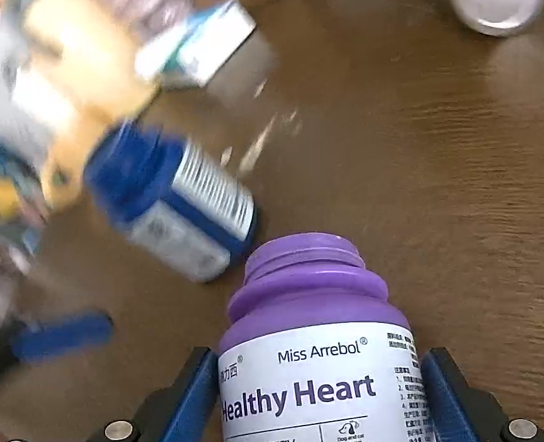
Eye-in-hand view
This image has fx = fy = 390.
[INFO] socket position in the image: Not visible
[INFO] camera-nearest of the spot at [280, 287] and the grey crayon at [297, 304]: Not found
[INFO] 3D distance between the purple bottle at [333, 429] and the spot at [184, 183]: 14.9 cm
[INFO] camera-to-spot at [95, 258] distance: 37.9 cm
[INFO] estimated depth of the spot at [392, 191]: 19.0 cm
